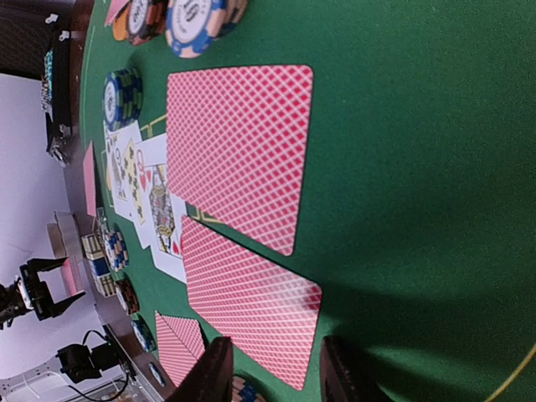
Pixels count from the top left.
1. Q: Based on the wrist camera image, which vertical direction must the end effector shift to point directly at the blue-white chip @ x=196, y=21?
The gripper should go up.
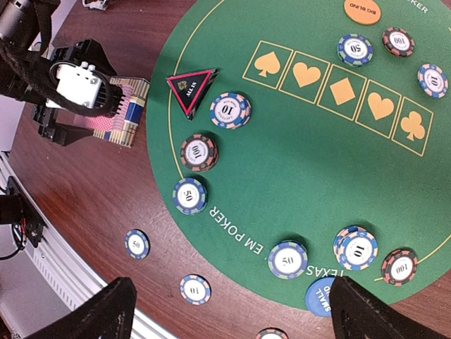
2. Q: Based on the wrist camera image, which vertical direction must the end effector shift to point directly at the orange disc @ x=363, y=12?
The gripper should go up.
